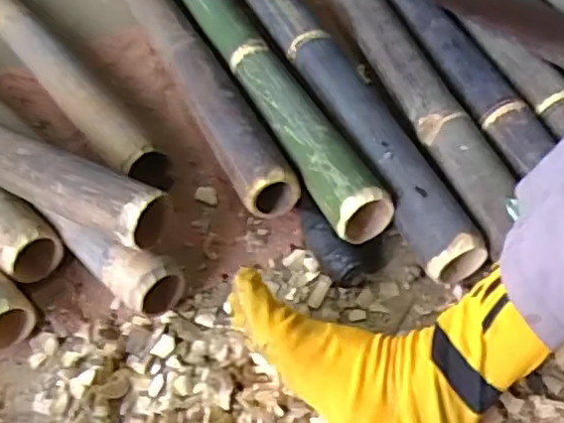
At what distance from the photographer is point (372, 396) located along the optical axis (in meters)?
0.465

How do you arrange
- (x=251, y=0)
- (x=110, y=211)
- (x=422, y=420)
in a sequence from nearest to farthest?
(x=422, y=420)
(x=110, y=211)
(x=251, y=0)

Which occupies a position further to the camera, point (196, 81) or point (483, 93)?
point (196, 81)

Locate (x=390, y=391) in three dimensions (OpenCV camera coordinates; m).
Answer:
(0.080, 0.132, 0.465)

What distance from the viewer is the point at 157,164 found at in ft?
2.180

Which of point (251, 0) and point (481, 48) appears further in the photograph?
point (251, 0)

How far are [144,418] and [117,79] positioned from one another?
460mm

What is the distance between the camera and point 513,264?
1.455ft

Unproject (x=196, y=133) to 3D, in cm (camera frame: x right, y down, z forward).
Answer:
(-10.0, -9.1, 73.1)

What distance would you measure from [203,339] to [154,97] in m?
0.349

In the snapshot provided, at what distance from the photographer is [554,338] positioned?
44.4 centimetres

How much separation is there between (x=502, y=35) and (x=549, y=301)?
36.8cm

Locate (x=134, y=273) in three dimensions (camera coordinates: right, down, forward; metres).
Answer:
(-0.131, 0.055, 0.567)

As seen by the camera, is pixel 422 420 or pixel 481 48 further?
pixel 481 48

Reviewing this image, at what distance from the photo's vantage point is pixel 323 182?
23.23 inches

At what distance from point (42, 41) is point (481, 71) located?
553 mm

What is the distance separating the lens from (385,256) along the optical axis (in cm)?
61.2

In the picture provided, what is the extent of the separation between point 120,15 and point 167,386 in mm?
595

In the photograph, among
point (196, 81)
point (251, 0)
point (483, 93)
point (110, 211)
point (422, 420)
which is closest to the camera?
point (422, 420)

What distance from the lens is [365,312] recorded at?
57.9 centimetres

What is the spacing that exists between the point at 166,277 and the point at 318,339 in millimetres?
159

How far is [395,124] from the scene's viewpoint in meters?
0.642

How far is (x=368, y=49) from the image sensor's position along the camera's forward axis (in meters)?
0.746
